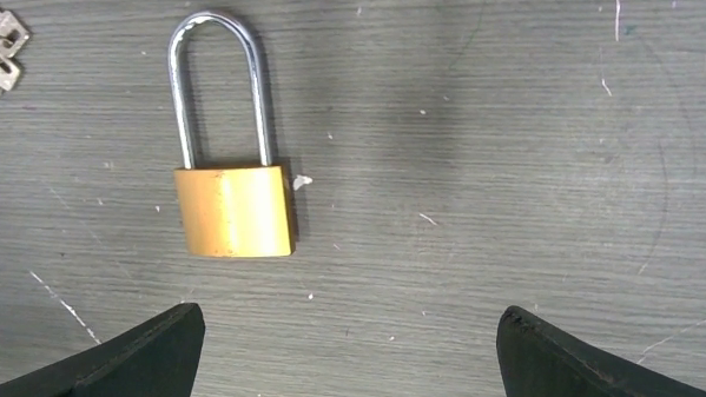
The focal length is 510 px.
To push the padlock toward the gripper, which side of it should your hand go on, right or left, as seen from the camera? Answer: Left.
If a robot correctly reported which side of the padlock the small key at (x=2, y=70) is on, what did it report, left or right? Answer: Left.
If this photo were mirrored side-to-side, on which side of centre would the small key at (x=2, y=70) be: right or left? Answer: Right.
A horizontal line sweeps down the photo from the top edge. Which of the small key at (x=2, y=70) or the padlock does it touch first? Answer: The small key.
